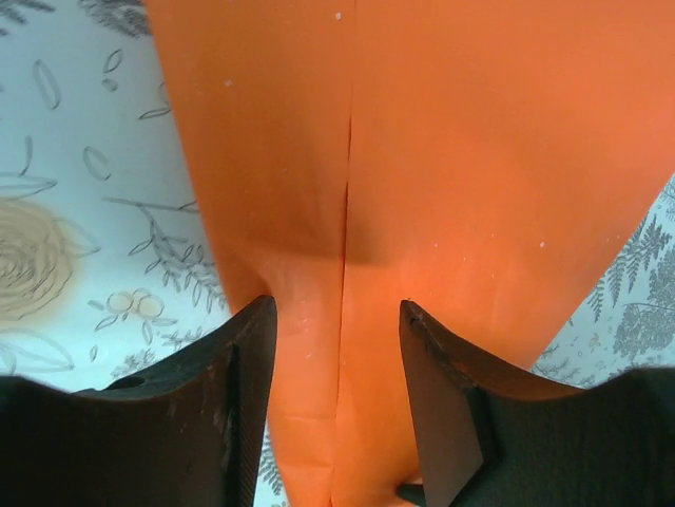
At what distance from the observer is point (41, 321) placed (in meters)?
0.140

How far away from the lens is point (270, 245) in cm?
16.1

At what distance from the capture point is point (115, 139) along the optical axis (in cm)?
13.1

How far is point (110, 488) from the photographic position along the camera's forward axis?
0.049 metres

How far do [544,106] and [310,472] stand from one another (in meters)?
0.213

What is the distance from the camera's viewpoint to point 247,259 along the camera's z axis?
162mm

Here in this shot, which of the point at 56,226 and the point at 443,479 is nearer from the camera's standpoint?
the point at 443,479

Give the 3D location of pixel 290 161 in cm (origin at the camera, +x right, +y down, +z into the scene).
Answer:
(-1.6, -3.4, 15.1)

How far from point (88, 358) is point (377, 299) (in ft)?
0.388

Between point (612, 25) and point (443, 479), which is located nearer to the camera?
point (443, 479)

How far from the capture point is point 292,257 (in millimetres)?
166

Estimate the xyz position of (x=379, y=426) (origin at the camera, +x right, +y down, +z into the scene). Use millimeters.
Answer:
(25, 92, 221)

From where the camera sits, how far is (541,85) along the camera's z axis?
0.588 ft

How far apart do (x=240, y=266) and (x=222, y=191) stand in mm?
31

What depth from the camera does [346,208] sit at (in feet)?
0.544

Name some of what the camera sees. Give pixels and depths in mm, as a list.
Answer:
- paper [443, 158]: 176 mm

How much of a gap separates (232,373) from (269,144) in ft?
0.284

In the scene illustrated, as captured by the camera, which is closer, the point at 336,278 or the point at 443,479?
the point at 443,479
